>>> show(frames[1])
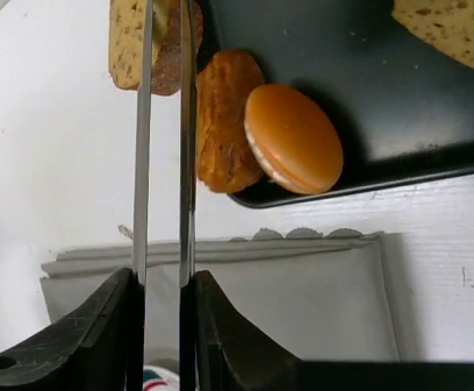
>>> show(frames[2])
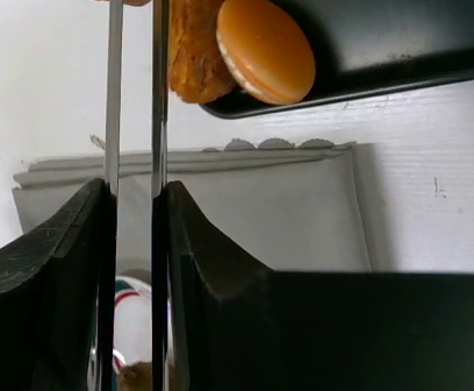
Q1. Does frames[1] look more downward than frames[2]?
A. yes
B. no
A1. B

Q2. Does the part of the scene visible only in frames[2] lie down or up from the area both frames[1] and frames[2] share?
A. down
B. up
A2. A

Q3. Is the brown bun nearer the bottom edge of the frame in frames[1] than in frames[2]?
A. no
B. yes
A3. B

